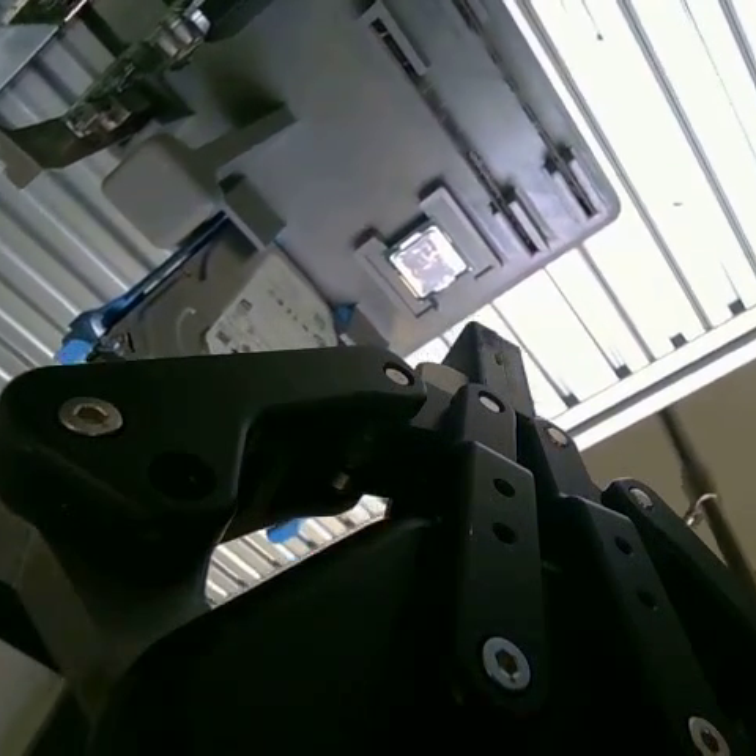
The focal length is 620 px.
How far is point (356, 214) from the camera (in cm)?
34.8
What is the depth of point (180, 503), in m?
0.068
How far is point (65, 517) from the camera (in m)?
0.065
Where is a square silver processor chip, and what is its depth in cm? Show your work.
Pixel: (427, 260)
Edges: (410, 235), (445, 287)
Apparent span = sqrt((445 - 410)^2 + (287 - 235)^2) = 63 px
Physical span ≈ 3.5 cm
Distance from the camera = focal length * physical span / apparent span = 620 * 3.5 / 63 = 34.4 cm
